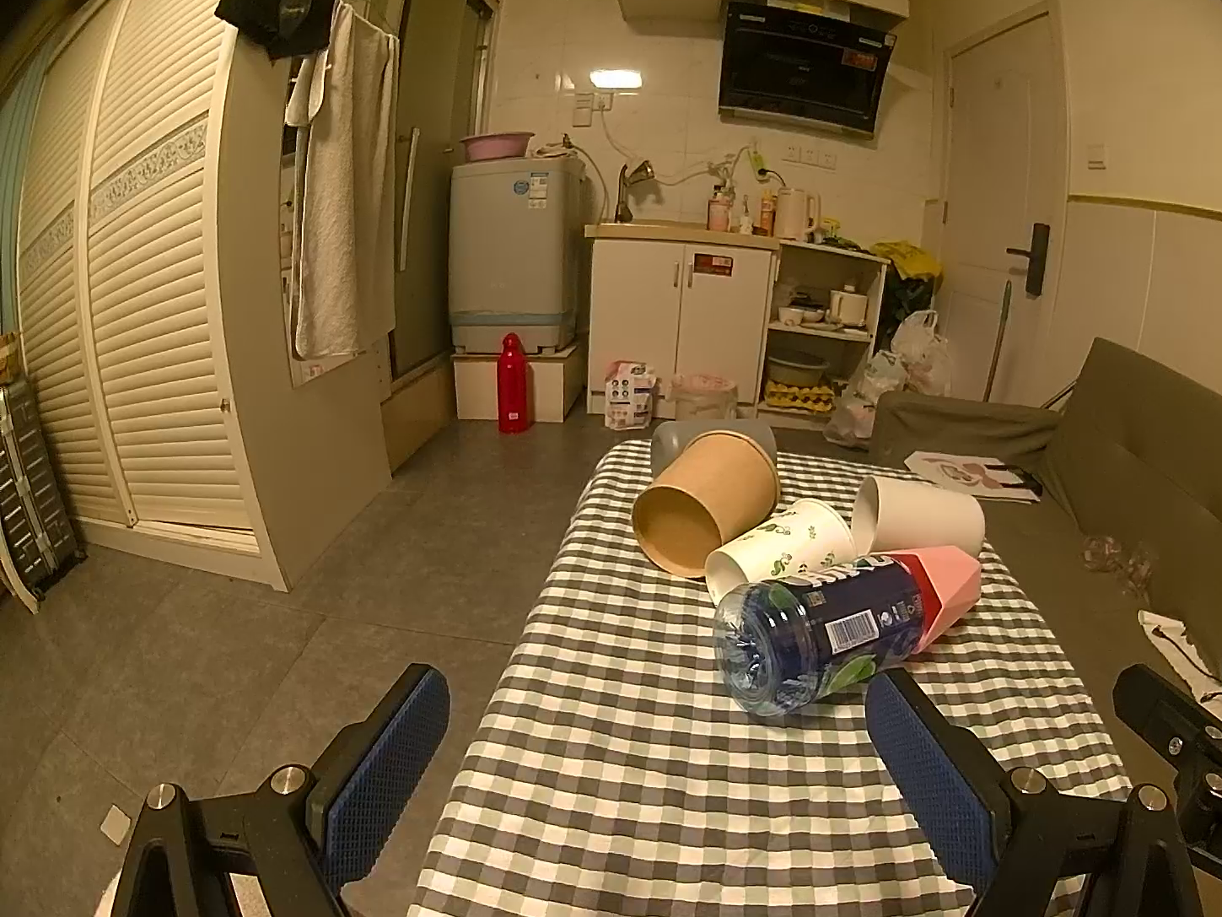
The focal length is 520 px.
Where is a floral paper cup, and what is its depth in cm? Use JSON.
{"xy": [781, 547], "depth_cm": 30.3}
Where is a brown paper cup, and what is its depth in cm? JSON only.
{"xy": [705, 504], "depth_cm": 32.9}
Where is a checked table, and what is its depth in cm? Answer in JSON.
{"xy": [675, 833], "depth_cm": 19.7}
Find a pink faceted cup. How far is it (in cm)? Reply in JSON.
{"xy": [950, 593], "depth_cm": 27.0}
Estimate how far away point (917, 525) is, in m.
0.352
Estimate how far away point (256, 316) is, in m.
0.780
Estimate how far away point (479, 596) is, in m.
1.085
